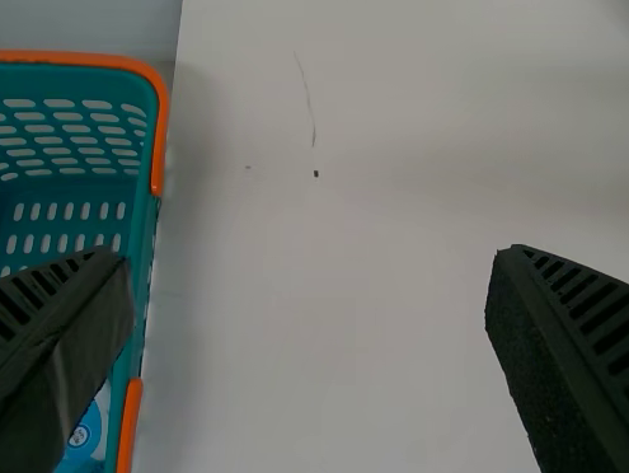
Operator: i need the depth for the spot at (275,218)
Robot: ~412 millimetres
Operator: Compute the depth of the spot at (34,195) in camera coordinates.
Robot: ~565 millimetres
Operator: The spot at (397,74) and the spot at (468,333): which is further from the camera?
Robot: the spot at (397,74)
